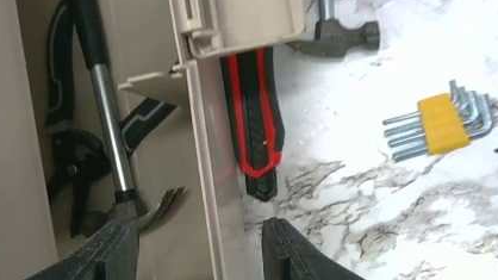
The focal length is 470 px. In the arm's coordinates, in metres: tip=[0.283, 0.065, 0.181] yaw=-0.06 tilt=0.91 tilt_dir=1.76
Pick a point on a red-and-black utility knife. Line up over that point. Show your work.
Red-and-black utility knife: pixel (252, 138)
Going straight down, the gripper lands at: (286, 197)
Error right in the picture ≈ -0.019 m
Error up in the picture ≈ 0.038 m
Picture right, in the arm's axes = (cos(yaw), sin(yaw)) = (cos(-0.06), sin(-0.06)) = (0.998, -0.060)
Picture up, in the arm's axes = (-sin(yaw), cos(yaw)) = (0.060, 0.998)
Move = error right × picture right + error up × picture up = -0.019 × (0.998, -0.060) + 0.038 × (0.060, 0.998) = (-0.017, 0.039) m
New position = tip + move = (0.283, 0.065) + (-0.017, 0.039) = (0.266, 0.104) m
Length of the move = √((-0.017)² + 0.039²) = 0.043 m
Lined up before the move (within 0.02 m)? 0.043 ≥ 0.02, so no
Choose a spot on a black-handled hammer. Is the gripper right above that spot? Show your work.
Black-handled hammer: pixel (88, 49)
Going straight down, the gripper lands at: (286, 197)
Error right in the picture ≈ -0.132 m
Error up in the picture ≈ 0.103 m
Picture right, in the arm's axes = (cos(yaw), sin(yaw)) = (cos(-0.06), sin(-0.06)) = (0.998, -0.060)
Picture up, in the arm's axes = (-sin(yaw), cos(yaw)) = (0.060, 0.998)
Move = error right × picture right + error up × picture up = -0.132 × (0.998, -0.060) + 0.103 × (0.060, 0.998) = (-0.126, 0.111) m
New position = tip + move = (0.283, 0.065) + (-0.126, 0.111) = (0.157, 0.176) m
Length of the move = √((-0.126)² + 0.111²) = 0.168 m
Lined up (within 0.02 m)? 0.168 ≥ 0.02, so no
